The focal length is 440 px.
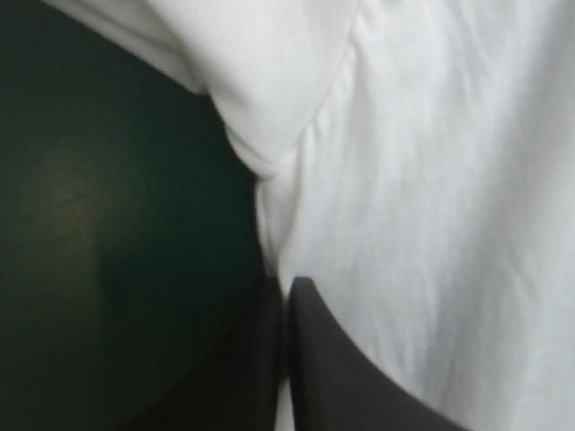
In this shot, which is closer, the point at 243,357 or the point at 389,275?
the point at 243,357

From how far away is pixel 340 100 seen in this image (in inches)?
4.75

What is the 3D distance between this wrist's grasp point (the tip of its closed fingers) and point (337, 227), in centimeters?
2.6

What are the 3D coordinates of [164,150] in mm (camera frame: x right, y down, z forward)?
(-30, -11, 111)

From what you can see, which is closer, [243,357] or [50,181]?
[243,357]

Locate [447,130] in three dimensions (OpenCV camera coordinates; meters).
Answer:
(0.047, -0.018, 0.129)

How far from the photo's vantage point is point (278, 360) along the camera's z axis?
100 mm

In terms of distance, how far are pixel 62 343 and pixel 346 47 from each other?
4.32 inches

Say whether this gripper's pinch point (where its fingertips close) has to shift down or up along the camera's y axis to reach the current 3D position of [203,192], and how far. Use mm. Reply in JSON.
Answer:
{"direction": "up", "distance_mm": 32}

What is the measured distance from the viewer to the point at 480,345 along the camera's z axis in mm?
137

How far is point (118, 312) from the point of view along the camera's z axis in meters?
0.119

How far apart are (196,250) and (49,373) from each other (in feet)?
0.175

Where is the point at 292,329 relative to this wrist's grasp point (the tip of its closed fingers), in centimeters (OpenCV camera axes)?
(0.0, -0.1, -2.1)

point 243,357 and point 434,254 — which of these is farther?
point 434,254

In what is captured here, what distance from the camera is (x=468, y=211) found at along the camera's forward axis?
13.4 cm

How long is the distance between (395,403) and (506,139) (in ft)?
0.315

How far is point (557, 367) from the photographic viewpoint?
0.139 metres

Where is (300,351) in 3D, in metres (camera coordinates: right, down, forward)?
(0.003, 0.030, 0.084)

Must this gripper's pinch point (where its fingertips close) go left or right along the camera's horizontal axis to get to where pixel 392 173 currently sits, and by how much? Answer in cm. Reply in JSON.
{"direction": "right", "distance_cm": 2.9}

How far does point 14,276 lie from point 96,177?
34mm

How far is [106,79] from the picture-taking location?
0.108 m

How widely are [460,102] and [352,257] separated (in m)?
0.055

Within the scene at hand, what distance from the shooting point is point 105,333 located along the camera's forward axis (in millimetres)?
120

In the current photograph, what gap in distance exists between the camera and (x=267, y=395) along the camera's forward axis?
6.9cm

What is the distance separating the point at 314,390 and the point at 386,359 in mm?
72
